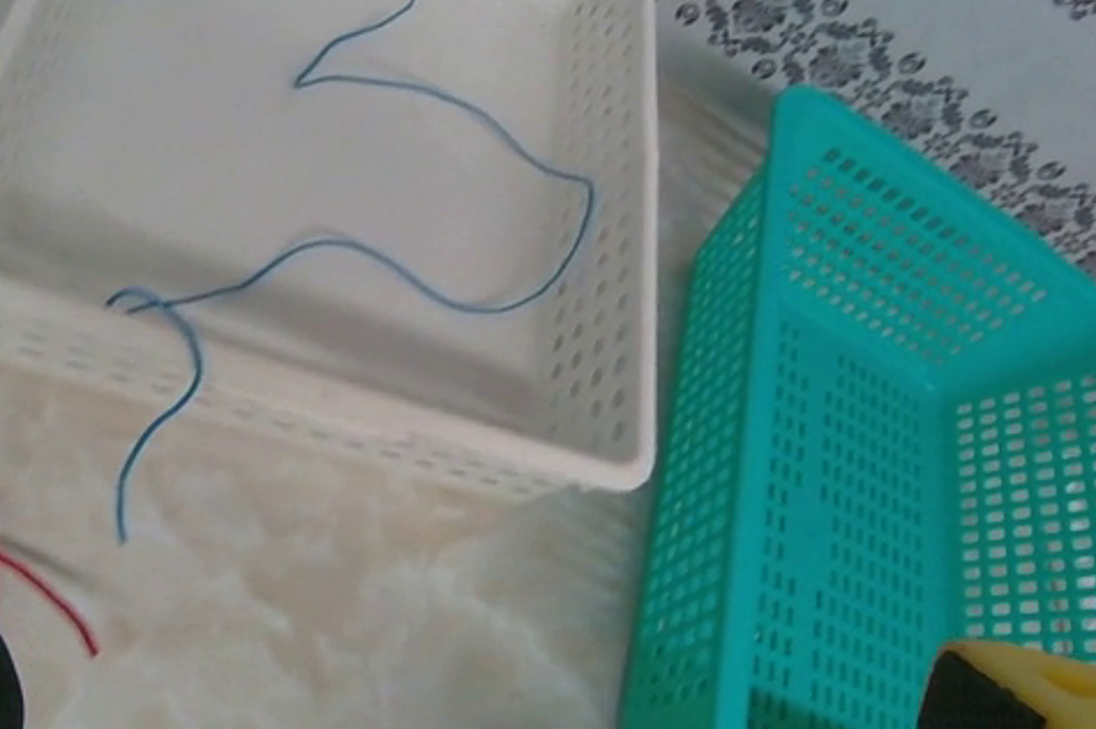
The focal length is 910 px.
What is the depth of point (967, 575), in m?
0.492
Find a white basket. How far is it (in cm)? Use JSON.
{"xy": [134, 144], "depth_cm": 38.1}
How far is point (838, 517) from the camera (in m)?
0.483
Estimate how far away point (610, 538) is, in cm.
41.6
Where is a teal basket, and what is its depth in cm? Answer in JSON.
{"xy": [907, 467], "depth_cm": 52.7}
